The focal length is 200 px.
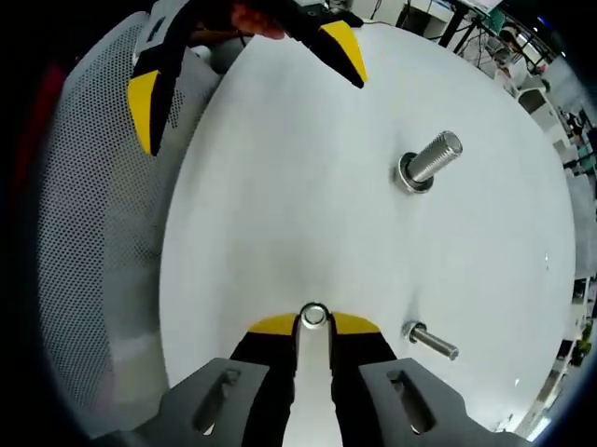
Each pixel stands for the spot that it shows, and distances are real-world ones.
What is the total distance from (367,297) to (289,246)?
0.072m

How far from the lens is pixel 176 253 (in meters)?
0.145

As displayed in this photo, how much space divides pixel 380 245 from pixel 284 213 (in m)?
0.079

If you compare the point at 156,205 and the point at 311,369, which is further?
the point at 156,205

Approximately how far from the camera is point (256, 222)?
14.9cm

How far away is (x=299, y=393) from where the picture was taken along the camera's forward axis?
0.127 metres

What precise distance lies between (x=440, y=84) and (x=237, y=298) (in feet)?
1.241

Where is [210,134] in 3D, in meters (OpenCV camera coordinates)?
(-0.093, -0.092, 0.163)

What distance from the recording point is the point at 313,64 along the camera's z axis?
0.181 metres

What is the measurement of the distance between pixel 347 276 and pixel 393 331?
0.064 m

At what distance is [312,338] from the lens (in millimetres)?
136

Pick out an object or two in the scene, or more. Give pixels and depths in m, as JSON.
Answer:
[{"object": "small washer", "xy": [312, 315], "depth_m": 0.126}, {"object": "small upright bolt", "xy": [429, 341], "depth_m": 0.099}, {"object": "large upright bolt", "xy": [431, 158], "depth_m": 0.108}]

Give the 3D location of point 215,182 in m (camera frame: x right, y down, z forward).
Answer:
(-0.077, -0.039, 0.154)

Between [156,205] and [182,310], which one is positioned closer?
[182,310]

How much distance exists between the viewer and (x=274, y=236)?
0.148 m

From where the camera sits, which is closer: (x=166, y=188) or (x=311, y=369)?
(x=311, y=369)

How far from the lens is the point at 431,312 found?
0.454ft

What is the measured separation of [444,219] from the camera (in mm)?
151
